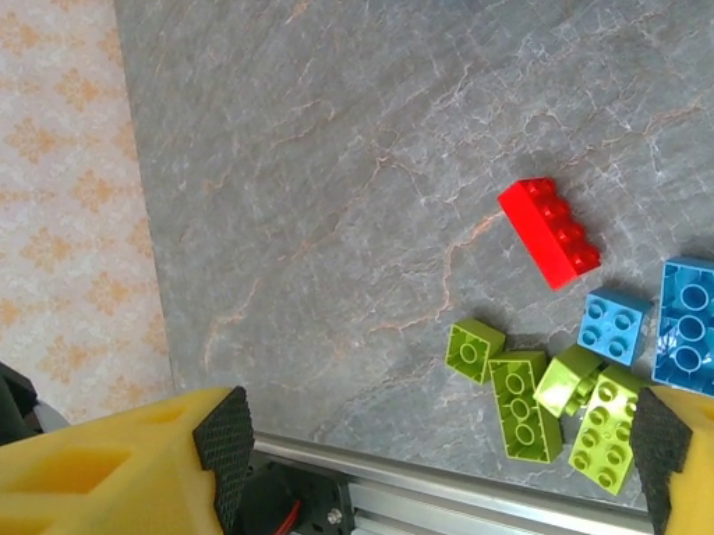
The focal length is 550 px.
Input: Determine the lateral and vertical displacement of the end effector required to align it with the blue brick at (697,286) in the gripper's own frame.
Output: Right by 0.126 meters, down by 0.079 meters.
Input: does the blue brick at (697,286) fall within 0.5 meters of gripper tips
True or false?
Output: True.
